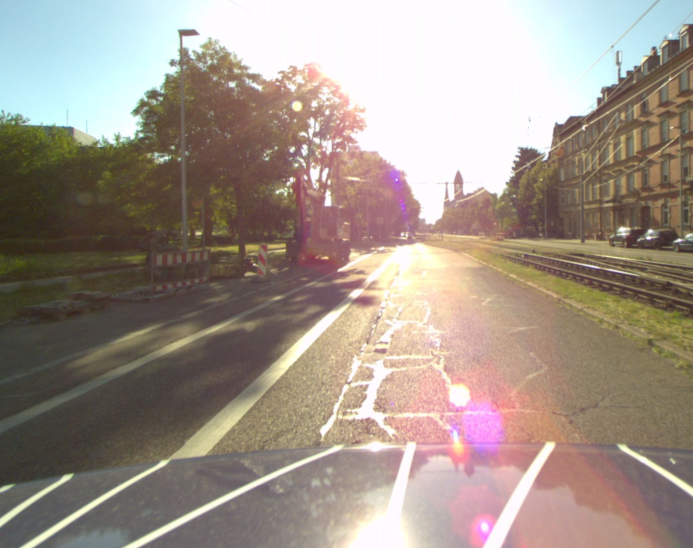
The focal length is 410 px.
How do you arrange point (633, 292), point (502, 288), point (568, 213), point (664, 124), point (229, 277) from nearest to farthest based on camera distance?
point (633, 292)
point (502, 288)
point (229, 277)
point (664, 124)
point (568, 213)

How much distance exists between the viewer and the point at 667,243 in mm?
26671

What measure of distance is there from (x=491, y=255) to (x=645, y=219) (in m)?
26.0

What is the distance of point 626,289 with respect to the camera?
9682 millimetres

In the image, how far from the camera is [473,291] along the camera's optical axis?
10.6 m

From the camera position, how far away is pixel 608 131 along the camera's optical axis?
137 feet

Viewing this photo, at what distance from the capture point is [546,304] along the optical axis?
27.3 feet

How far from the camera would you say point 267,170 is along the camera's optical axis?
19493mm

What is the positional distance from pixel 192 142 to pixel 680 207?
36628 millimetres

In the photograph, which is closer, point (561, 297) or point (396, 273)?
point (561, 297)

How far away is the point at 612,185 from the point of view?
138 feet

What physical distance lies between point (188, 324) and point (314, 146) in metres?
32.1

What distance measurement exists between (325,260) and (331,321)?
17.6m

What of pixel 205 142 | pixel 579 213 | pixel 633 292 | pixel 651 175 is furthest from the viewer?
pixel 579 213

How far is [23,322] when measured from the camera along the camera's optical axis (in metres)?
8.52

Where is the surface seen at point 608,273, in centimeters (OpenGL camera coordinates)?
(876, -2, -1255)

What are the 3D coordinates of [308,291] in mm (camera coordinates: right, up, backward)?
(-1073, -517, -13266)

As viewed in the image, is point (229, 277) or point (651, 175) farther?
point (651, 175)

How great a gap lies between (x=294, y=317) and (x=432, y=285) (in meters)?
4.82

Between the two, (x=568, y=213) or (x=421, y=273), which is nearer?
(x=421, y=273)

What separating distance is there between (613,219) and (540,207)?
23962 mm

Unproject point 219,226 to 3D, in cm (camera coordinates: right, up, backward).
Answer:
(-1013, 400, -3569)

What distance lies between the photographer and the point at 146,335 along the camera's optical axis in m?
8.04
